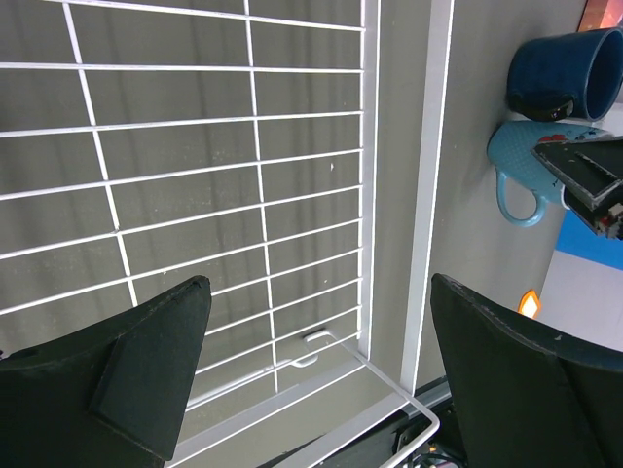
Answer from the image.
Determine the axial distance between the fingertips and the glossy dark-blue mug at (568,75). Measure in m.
About 0.286 m along the axis.

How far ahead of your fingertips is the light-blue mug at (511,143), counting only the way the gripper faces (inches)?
10.6 in along the approach axis.

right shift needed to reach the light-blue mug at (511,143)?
yep

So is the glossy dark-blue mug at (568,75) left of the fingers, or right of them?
Confirmed: right.

